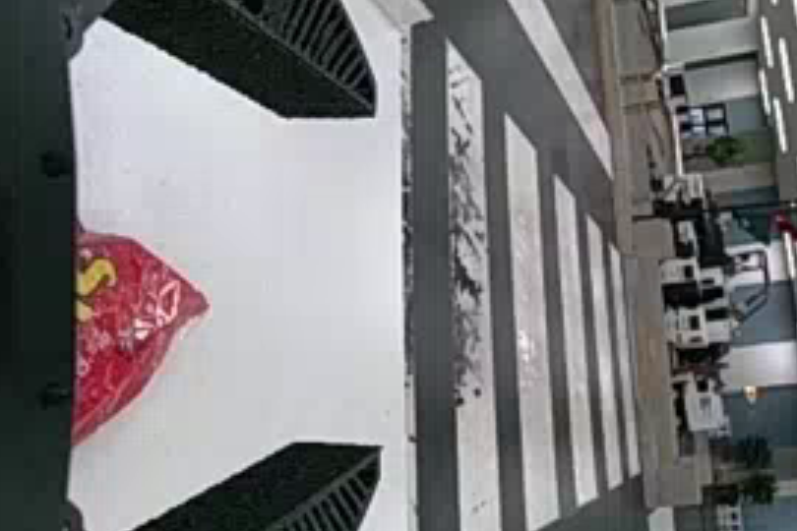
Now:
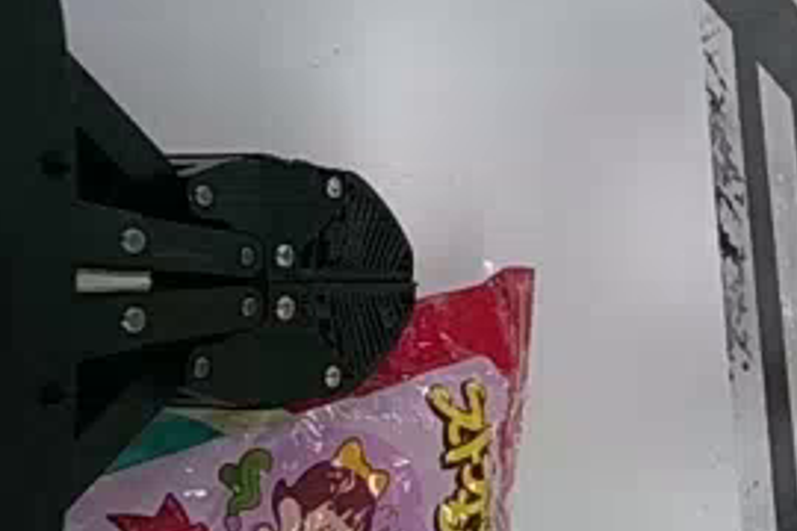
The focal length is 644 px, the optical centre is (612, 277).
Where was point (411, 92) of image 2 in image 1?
[139, 118]
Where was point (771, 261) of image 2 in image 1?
[509, 296]
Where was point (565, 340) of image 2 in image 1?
[254, 305]
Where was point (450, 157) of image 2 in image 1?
[167, 166]
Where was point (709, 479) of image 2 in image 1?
[378, 428]
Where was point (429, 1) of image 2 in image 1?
[158, 55]
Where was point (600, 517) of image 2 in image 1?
[275, 435]
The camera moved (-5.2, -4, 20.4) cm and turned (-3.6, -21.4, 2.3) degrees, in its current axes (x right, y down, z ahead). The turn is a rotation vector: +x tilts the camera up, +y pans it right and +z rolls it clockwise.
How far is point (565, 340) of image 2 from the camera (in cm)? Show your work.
Same point in image 1: (254, 305)
Lens distortion: small
Without the rotation = (254, 305) rotated by (3.6, 21.4, -2.3) degrees = (526, 271)
Disparity in y = 271 - 340 = -69 px
Pixels from centre = 271 - 277 = -6 px
Depth = (focal length * move down - pixels from centre * move ahead) / disparity = (644 * (-4) - (-6) * 20.4) / (-69) = (-2576 - (-122.4)) / (-69) = -2453.6 / (-69) = 35.6 cm
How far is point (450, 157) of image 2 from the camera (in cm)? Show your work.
Same point in image 1: (167, 166)
Lens distortion: small
Without the rotation = (167, 166) rotated by (3.6, 21.4, -2.3) degrees = (454, 155)
Disparity in x = 454 - 450 = 4 px, too small to triangulate
Depth ≈ 30.7 cm
